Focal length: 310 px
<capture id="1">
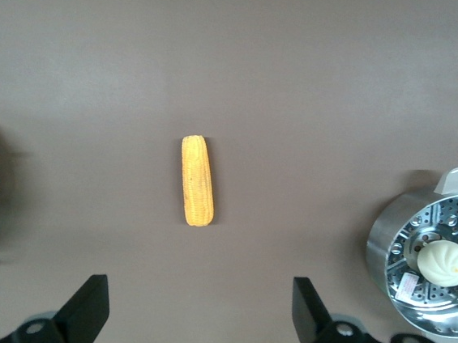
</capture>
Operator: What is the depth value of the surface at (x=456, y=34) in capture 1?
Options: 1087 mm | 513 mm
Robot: 513 mm
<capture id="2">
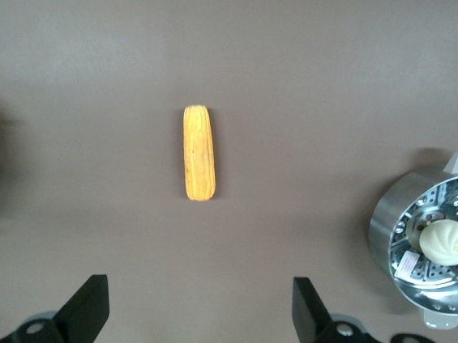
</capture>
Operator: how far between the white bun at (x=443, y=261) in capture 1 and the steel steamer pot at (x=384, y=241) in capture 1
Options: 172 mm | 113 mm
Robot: 113 mm
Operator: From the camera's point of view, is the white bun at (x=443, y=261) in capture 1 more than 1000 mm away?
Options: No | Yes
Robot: No
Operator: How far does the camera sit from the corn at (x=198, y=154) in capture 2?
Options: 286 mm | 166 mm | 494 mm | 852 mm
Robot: 494 mm
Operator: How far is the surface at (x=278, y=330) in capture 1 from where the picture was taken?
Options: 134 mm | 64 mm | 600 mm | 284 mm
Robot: 600 mm
